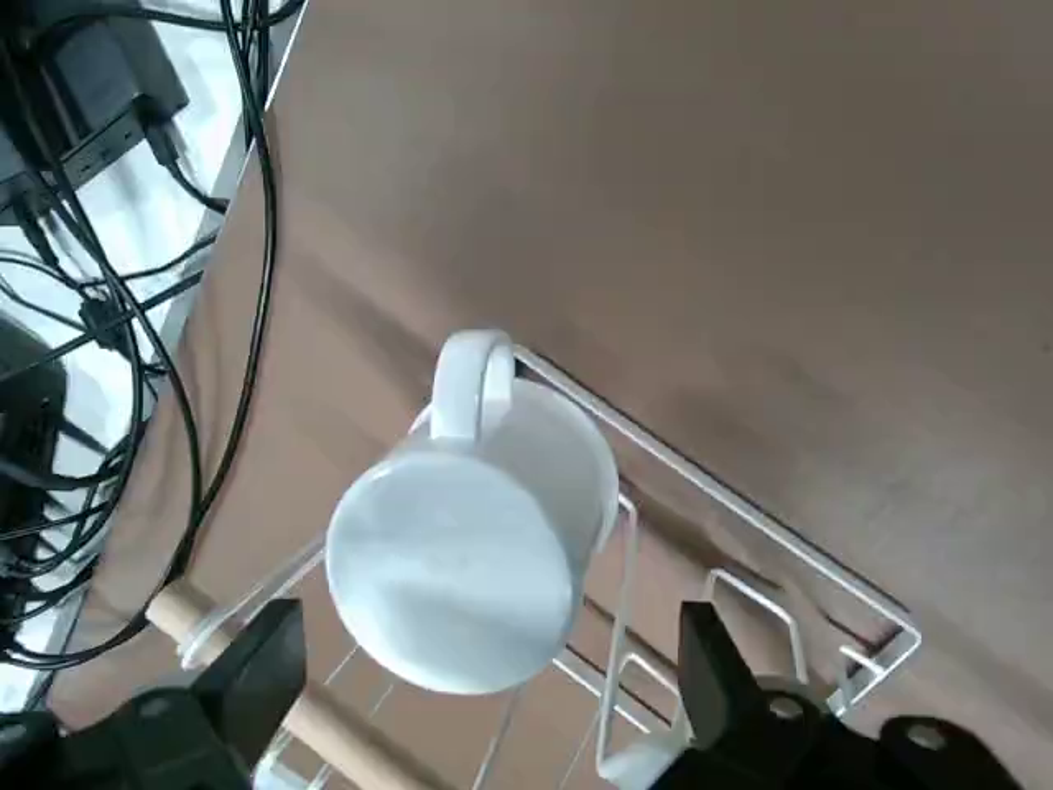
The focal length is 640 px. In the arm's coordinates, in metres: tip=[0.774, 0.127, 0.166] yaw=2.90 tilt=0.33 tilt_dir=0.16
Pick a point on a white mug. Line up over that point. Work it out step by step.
White mug: at (469, 552)
Going straight down, the gripper lands at: (495, 611)
Error right in the picture ≈ -0.006 m
Error up in the picture ≈ 0.016 m
Picture right, in the arm's axes = (cos(yaw), sin(yaw)) = (cos(2.90), sin(2.90)) = (-0.971, 0.239)
Picture up, in the arm's axes = (-sin(yaw), cos(yaw)) = (-0.239, -0.971)
Move = error right × picture right + error up × picture up = -0.006 × (-0.971, 0.239) + 0.016 × (-0.239, -0.971) = (0.002, -0.017) m
Target = tip + move = (0.774, 0.127) + (0.002, -0.017) = (0.776, 0.110) m
Distance to move = √(0.002² + (-0.017)²) = 0.017 m
Lined up before moving (within 0.02 m)? 0.017 < 0.02, so yes
